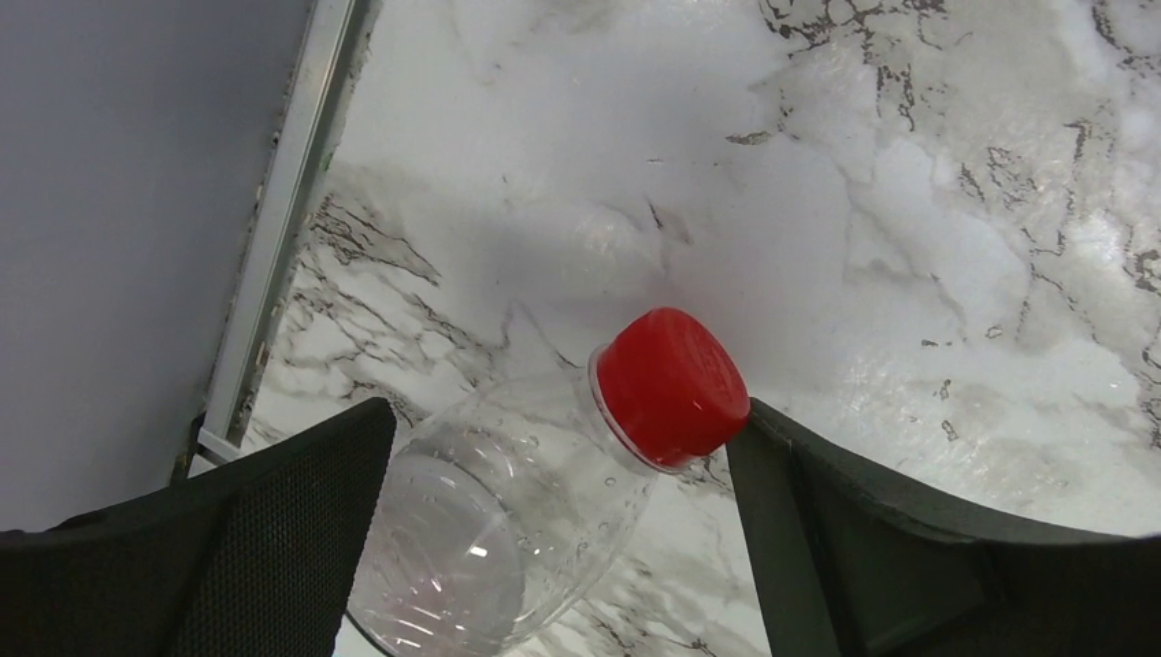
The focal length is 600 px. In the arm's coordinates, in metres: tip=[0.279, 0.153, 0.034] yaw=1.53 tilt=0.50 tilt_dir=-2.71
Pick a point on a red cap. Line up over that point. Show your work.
Red cap: at (671, 383)
Where the gripper would land: (577, 371)
Gap right in the picture ≈ 0.028 m
Gap up in the picture ≈ 0.020 m (measured parallel to the ground, though from here the point appears below the landing spot)
Picture right, in the arm's axes = (cos(yaw), sin(yaw)) = (cos(1.53), sin(1.53)) = (0.041, 0.999)
Picture up, in the arm's axes = (-sin(yaw), cos(yaw)) = (-0.999, 0.041)
Move = gap right × picture right + gap up × picture up = 0.028 × (0.041, 0.999) + 0.020 × (-0.999, 0.041) = (-0.019, 0.029) m
Goal = tip + move = (0.279, 0.153) + (-0.019, 0.029) = (0.260, 0.182) m
Distance to move = √((-0.019)² + 0.029²) = 0.035 m
Already lined up (within 0.02 m)? 0.035 ≥ 0.02, so no
